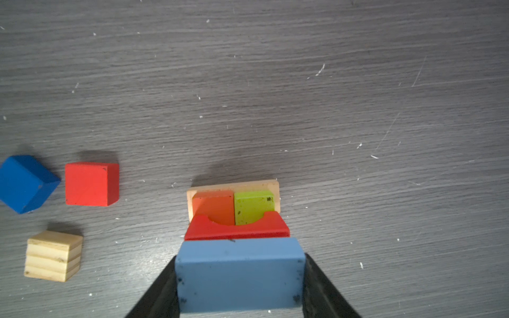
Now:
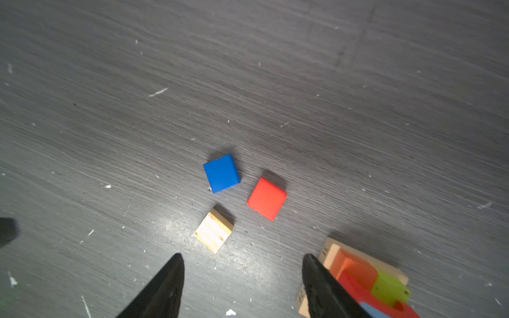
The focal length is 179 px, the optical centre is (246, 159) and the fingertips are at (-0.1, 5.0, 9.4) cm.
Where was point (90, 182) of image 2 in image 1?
out of view
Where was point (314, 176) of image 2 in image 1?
[142, 130]
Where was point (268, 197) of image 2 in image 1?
[85, 183]
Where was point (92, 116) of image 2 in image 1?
out of view
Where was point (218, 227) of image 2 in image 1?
[49, 250]
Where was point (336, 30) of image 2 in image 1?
out of view
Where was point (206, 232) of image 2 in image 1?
[38, 263]
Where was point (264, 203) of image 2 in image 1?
[86, 192]
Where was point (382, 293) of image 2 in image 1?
[246, 214]
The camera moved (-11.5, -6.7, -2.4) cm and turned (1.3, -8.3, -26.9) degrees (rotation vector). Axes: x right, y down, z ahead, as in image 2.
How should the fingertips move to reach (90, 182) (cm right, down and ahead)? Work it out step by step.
Same point in image 1: out of view, so can't triangulate
Depth by eye ≈ 21.3 cm
Right of the camera = (x − centre x) × depth / focal length = (90 − 246) × 21.3 / 179 = -18.6 cm
Down from the camera = (y − centre y) × depth / focal length = (182 − 159) × 21.3 / 179 = 2.7 cm
Offset = (right, down, depth) − fingertips = (-18.6, 2.7, 21.3) − (-0.1, 5.0, 9.4) = (-18.5, -2.3, 11.9) cm
Between the fingers? no
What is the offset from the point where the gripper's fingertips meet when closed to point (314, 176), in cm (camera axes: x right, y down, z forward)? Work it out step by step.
Same point in image 1: (142, 130)
Lens distortion: small
Corrected for the turn = (142, 130) rotated by (-1.3, 8.3, 26.9) degrees = (195, 100)
Disparity in x = 195 − 314 = -119 px
Pixels from centre = 195 − 246 = -51 px
Depth = (focal length × move right − pixels from centre × move ahead) / disparity = (179 × (-11.5) − (-51) × (-2.4)) / (-119) = (-2058.5 − 122.4) / (-119) = -2180.9 / (-119) = 18.3 cm
Right of the camera = (x − centre x) × depth / focal length = (314 − 246) × 18.3 / 179 = 7.0 cm
Down from the camera = (y − centre y) × depth / focal length = (176 − 159) × 18.3 / 179 = 1.7 cm
Offset = (right, down, depth) − fingertips = (7.0, 1.7, 18.3) − (-0.1, 5.0, 9.4) = (7.1, -3.3, 8.9) cm
Between the fingers? no
